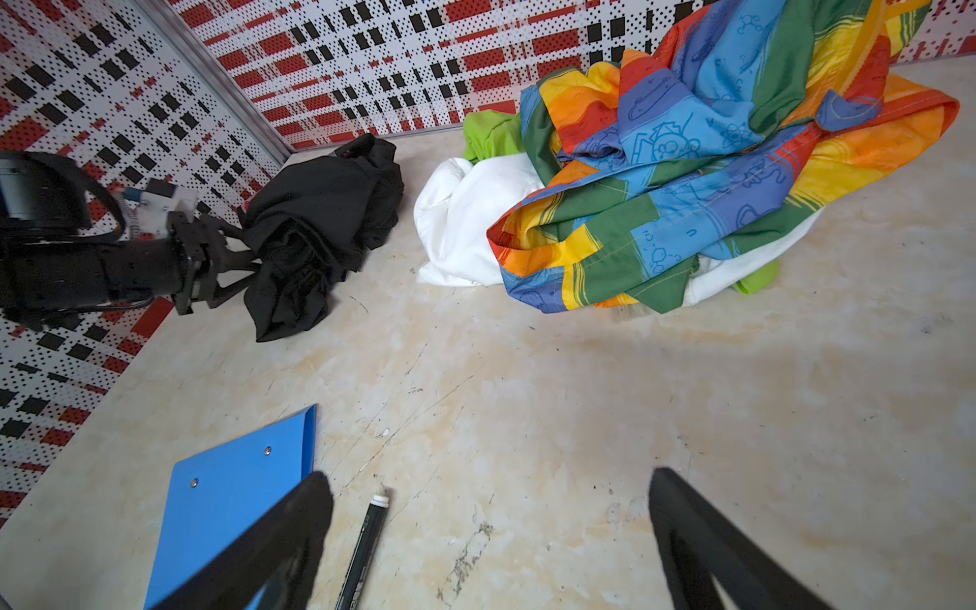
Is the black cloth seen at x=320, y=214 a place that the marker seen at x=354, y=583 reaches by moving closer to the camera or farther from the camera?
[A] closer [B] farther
[B] farther
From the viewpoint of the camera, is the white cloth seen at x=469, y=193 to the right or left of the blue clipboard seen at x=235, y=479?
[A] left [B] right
[B] right
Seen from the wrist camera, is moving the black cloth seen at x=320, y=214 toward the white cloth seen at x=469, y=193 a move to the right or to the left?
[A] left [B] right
[B] right
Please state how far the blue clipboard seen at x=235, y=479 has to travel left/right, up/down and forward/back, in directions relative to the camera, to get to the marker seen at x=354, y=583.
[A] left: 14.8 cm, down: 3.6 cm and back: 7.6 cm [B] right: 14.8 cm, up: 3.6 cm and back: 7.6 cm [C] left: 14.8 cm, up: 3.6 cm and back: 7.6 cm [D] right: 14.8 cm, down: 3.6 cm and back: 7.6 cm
[D] right: 14.8 cm, down: 3.6 cm and back: 7.6 cm
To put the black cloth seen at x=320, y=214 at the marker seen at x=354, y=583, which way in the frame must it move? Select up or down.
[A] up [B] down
[B] down
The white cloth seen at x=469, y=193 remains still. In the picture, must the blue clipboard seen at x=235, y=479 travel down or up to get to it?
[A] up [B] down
[A] up
